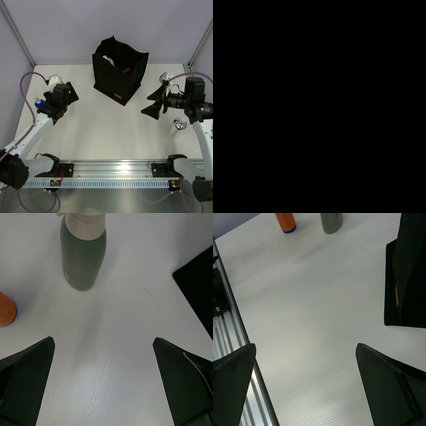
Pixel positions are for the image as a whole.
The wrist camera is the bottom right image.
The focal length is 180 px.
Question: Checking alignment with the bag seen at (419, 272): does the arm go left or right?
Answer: right

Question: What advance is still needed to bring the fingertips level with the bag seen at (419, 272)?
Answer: roughly 128 millimeters

